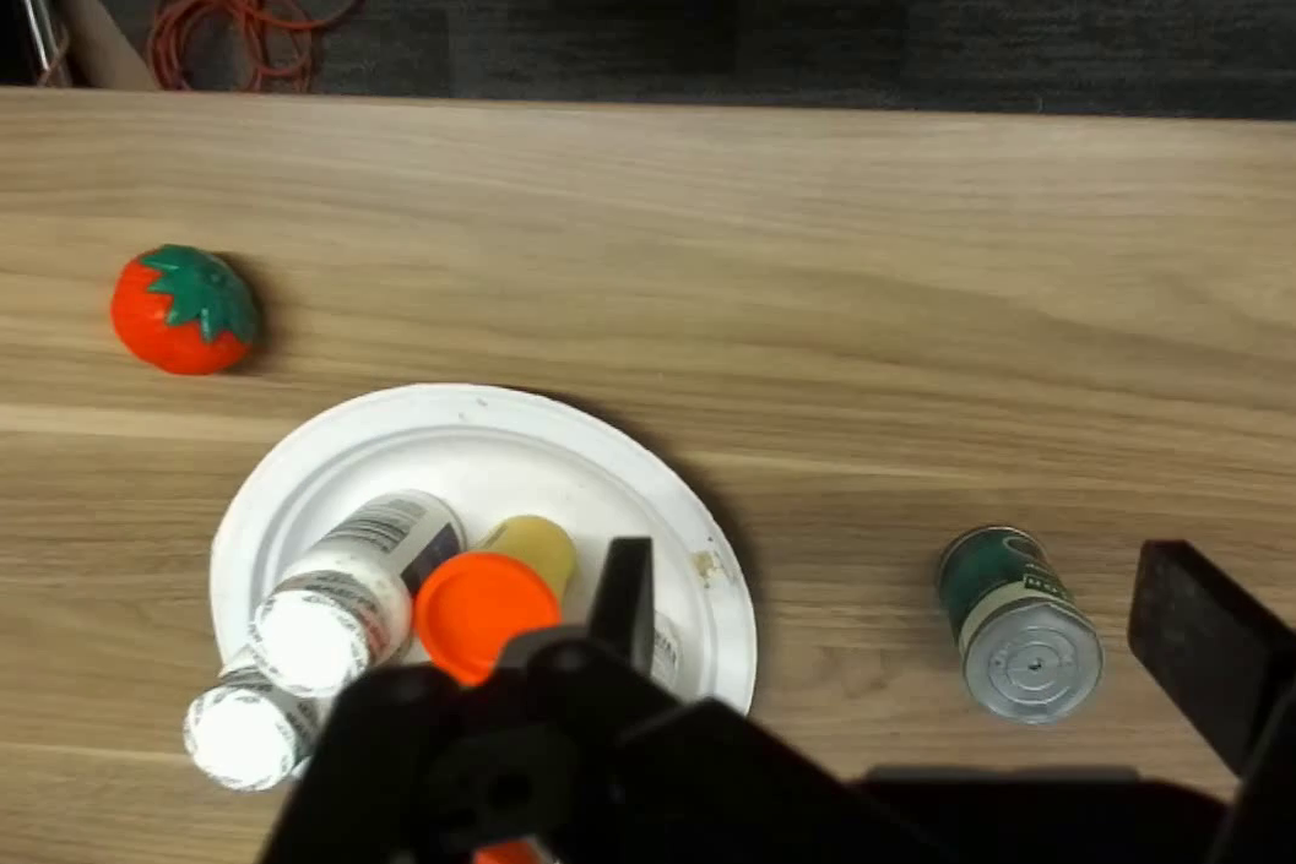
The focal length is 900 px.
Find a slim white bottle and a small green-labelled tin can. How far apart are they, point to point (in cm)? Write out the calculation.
Slim white bottle: pixel (334, 617), depth: about 28.4 cm
Small green-labelled tin can: pixel (1025, 639), depth: about 29.0 cm
Offset across the image: about 22.0 cm
Depth offset = 29.0 - 28.4 = 0.6 cm
Total distance = sqrt(offset across the image^2 + depth offset^2) = sqrt(22.0^2 + 0.6^2) = 22.0 cm
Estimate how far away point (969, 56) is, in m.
1.295
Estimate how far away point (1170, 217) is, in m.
0.308
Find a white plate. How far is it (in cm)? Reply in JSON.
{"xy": [486, 445], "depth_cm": 34.8}
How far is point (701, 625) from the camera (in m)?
0.358
